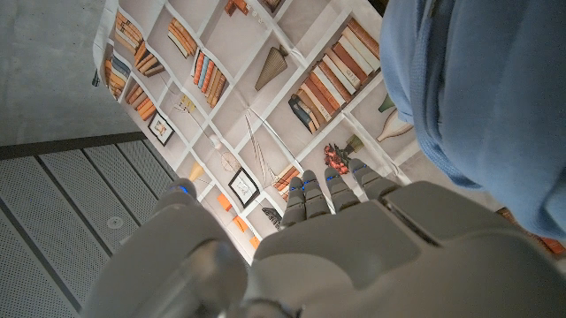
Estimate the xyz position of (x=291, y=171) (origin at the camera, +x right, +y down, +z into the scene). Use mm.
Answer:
(24, 9, 638)

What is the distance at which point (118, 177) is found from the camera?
1.322m

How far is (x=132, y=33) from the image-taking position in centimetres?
74.4

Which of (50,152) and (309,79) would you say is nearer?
(309,79)

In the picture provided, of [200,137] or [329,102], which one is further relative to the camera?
[200,137]

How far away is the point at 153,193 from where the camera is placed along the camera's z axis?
142.1cm

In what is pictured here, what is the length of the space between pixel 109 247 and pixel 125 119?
2.828ft

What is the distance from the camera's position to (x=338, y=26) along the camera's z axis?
50.0cm

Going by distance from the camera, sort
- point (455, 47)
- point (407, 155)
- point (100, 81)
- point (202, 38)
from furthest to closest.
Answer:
point (100, 81) → point (202, 38) → point (407, 155) → point (455, 47)

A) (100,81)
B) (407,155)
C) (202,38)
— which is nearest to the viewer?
(407,155)

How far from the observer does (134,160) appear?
1475 mm

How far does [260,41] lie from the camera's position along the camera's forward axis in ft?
1.930

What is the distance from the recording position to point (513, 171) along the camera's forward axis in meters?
0.096

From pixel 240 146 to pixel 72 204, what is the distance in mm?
1130

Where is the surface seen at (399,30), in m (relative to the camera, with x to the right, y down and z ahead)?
(0.109, -0.120, 0.185)

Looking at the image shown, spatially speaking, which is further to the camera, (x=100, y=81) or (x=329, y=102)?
(x=100, y=81)

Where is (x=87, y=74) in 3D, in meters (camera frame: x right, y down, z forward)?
(-1.058, -0.466, 1.054)

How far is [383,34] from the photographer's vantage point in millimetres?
224

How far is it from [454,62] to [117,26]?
3.480ft

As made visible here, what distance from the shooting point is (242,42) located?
1.998 ft

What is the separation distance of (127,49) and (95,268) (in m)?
0.990

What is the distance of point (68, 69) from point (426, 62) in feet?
4.901

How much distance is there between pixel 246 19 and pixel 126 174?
4.383ft
